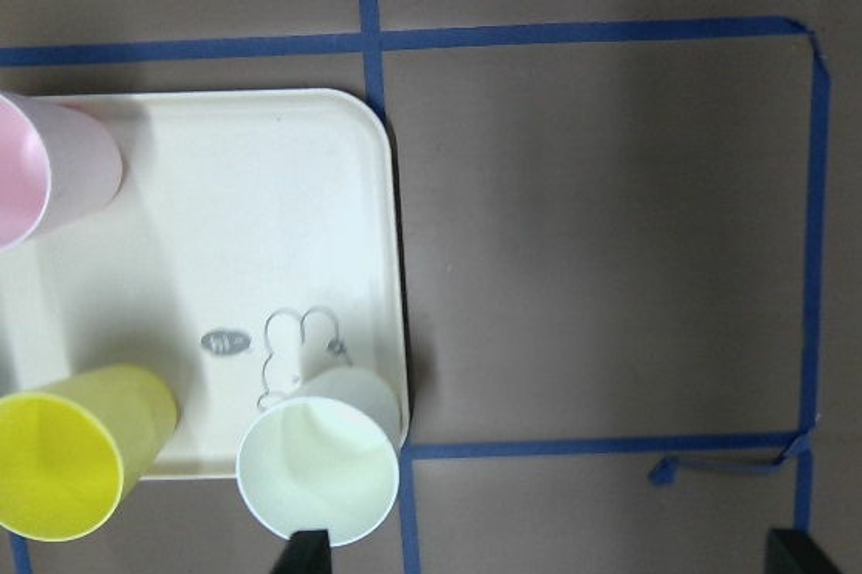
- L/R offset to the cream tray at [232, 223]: Left by 16.2 centimeters
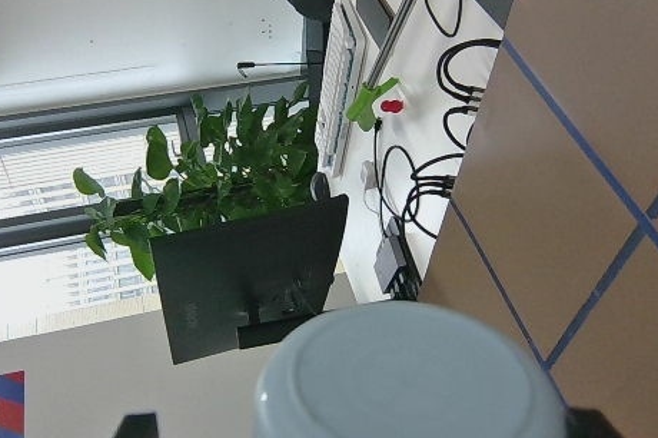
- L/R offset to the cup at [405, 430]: Right by 0.9 centimeters
